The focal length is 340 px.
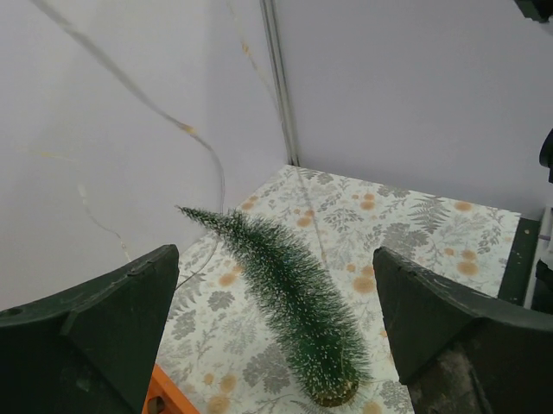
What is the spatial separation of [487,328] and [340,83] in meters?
0.951

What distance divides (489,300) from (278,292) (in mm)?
361

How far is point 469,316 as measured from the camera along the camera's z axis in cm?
7.5

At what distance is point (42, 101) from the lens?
567mm

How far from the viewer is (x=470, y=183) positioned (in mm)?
874

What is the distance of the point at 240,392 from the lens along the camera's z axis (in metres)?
0.584

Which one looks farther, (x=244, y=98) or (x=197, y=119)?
(x=244, y=98)

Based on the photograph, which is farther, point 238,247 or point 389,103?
point 389,103

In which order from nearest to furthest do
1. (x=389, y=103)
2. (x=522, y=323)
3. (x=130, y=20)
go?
(x=522, y=323) → (x=130, y=20) → (x=389, y=103)

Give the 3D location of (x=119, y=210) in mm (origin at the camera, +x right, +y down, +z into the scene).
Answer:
(-345, 2, 731)

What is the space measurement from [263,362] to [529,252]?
0.606 metres

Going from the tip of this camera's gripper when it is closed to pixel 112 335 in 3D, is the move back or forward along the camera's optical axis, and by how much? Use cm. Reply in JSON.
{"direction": "back", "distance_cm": 5.8}

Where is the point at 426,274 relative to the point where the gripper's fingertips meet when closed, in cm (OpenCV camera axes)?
(4.9, 0.1, -4.2)

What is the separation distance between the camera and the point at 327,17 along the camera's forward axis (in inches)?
33.38

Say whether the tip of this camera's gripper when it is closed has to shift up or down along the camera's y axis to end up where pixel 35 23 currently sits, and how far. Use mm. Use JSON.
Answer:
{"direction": "up", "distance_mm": 320}

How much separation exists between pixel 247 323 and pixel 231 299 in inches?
3.13

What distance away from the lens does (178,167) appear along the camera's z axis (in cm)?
82.7

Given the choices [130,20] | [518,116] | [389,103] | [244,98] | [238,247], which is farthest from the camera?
[244,98]

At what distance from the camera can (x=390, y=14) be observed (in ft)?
2.500

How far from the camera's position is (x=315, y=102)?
1.014 m

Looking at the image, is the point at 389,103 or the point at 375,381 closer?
the point at 375,381

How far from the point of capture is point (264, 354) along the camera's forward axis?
2.079 feet

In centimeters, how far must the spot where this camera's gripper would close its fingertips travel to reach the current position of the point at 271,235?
26.0

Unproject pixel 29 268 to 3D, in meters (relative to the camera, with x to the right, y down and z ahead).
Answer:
(-0.459, 0.108, 0.617)

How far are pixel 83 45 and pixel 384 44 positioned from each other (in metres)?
0.650

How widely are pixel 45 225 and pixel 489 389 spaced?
0.727 m

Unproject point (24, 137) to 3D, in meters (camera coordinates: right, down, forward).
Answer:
(-0.425, -0.122, 0.560)
